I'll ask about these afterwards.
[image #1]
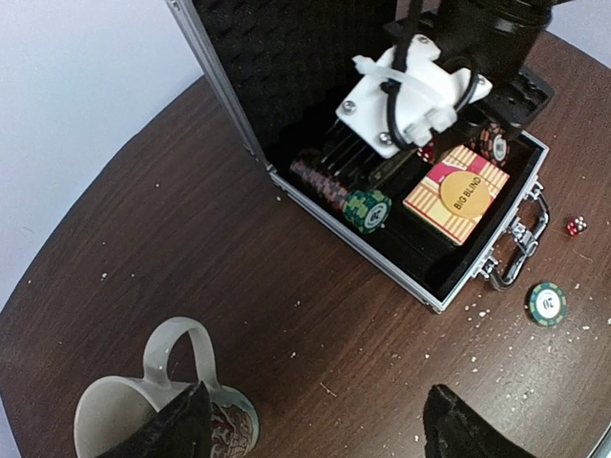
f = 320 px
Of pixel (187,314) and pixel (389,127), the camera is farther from pixel (187,314).
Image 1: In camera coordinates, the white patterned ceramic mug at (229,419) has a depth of 206 millimeters.
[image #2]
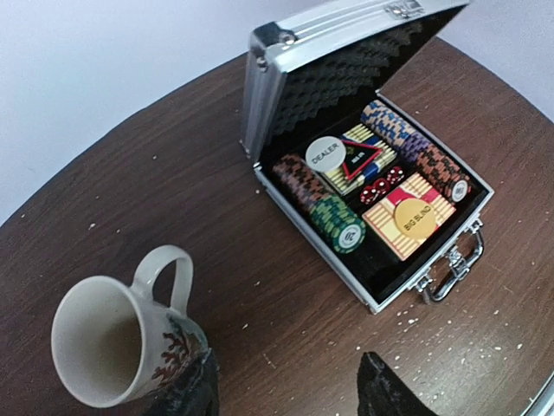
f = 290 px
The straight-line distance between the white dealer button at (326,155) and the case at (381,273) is 143 millimeters.
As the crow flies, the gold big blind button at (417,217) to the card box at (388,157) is 85 millimeters.
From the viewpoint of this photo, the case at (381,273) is 281 millimeters away.
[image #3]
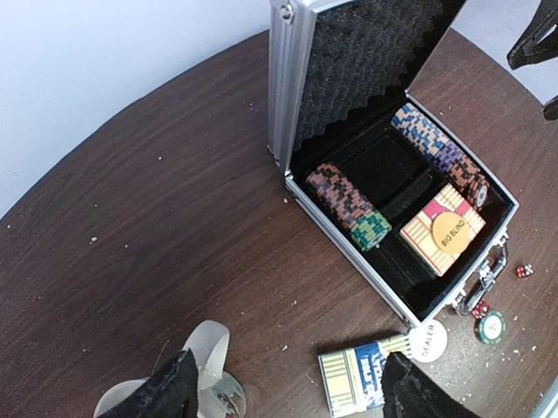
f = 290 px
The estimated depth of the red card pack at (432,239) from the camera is 281 millimeters.
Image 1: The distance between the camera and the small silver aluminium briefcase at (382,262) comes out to 258 millimeters.
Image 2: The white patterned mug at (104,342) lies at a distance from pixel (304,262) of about 218 millimeters.
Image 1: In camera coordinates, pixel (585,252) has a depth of 242 millimeters.
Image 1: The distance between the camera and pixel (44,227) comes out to 411 millimeters.
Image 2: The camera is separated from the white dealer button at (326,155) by 325 millimeters.
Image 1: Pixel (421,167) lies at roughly 291 millimeters from the camera.
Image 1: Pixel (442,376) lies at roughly 240 millimeters from the camera.
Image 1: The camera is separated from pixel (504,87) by 146 millimeters.
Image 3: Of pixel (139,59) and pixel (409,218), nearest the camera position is pixel (409,218).
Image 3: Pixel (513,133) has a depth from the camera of 358 millimeters.
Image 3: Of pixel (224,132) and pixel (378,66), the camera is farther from pixel (224,132).
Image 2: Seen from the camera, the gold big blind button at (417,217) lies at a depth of 285 millimeters.
